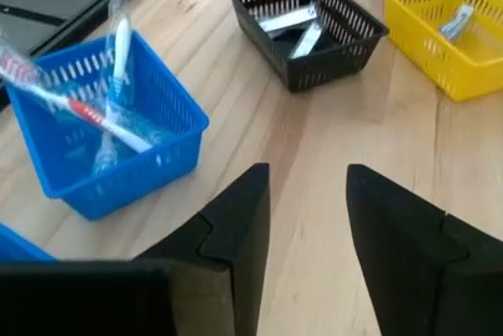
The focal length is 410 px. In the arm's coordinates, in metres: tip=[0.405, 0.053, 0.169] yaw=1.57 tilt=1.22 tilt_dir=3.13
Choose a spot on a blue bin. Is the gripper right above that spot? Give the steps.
Blue bin: pixel (64, 140)
Going straight down, the gripper lands: below the image
Gap right in the image ≈ -0.182 m
Gap up in the image ≈ 0.173 m
Image right, in the arm's axes = (cos(yaw), sin(yaw)) = (cos(1.57), sin(1.57)) = (0.001, 1.000)
Image up, in the arm's axes = (-sin(yaw), cos(yaw)) = (-1.000, 0.001)
Move = gap right × image right + gap up × image up = -0.182 × (0.001, 1.000) + 0.173 × (-1.000, 0.001) = (-0.173, -0.182) m
New position = tip + move = (0.405, 0.053) + (-0.173, -0.182) = (0.232, -0.129) m
Length of the move = √((-0.173)² + (-0.182)²) = 0.251 m
Lined up (within 0.02 m)? 0.251 ≥ 0.02, so no
